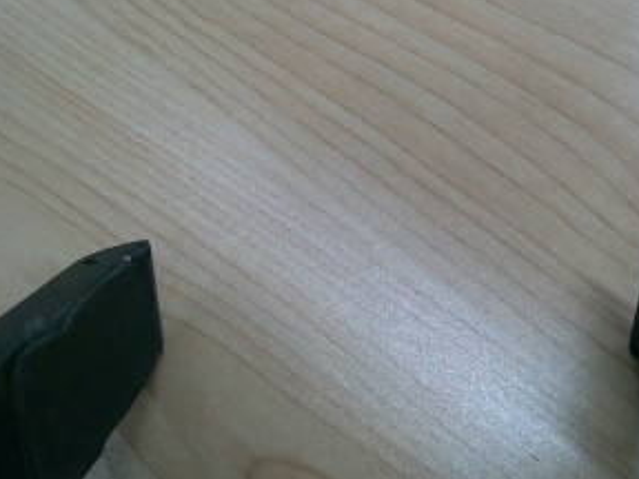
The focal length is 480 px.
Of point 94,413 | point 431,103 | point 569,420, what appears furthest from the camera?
point 431,103

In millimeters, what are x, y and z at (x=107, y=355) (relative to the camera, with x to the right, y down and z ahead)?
(-30, 17, 71)

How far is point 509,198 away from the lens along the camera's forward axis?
4.28 inches

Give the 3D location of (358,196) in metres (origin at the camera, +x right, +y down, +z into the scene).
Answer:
(0.009, -0.010, 0.112)

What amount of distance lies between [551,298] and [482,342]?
0.059 ft

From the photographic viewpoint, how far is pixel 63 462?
0.205 feet

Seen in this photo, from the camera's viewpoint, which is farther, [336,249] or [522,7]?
[522,7]

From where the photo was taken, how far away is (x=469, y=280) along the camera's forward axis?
0.333 feet

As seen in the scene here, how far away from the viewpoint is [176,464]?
0.091 metres

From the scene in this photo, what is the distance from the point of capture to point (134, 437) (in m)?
0.093

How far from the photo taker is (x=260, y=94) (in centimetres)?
12.6

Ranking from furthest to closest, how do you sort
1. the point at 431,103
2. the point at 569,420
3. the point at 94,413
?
1. the point at 431,103
2. the point at 569,420
3. the point at 94,413

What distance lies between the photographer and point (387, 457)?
0.290ft

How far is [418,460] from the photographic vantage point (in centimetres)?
8.8

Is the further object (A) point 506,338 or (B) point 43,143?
(B) point 43,143

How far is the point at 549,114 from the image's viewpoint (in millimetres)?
118

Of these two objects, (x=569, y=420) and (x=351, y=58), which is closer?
(x=569, y=420)

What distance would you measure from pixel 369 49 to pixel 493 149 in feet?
0.146

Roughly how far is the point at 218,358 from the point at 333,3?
10.4 cm

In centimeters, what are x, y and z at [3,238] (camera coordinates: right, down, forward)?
(-7.1, 0.0, 11.3)

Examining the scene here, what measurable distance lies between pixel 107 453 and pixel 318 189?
0.222 ft

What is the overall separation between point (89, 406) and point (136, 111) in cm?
8.3

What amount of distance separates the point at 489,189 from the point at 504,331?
33 mm
